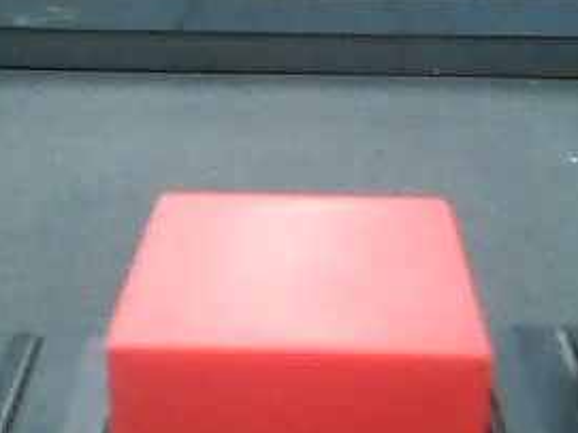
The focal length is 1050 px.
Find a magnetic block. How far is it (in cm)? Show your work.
Location: (297, 350)
Edges: (112, 415), (487, 427)
Span in the image = sqrt((487 - 112)^2 + (427 - 415)^2) = 375 px
True span ≈ 3.2 cm
Distance from the camera = focal length * true span / span in the image = 1050 * 3.2 / 375 = 9.0 cm
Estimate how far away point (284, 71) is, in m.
0.965
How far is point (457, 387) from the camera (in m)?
0.087
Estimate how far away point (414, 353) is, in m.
0.087
